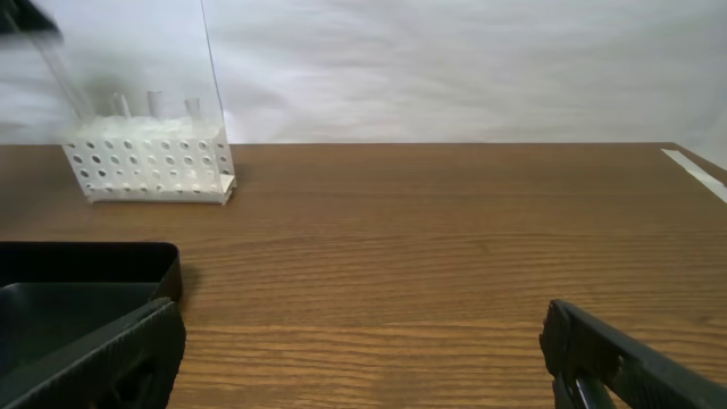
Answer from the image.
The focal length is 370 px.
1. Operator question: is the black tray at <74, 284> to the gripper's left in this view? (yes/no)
Yes
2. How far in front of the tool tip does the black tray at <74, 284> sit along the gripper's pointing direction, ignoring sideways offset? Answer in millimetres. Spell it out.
One hundred fifty-eight millimetres
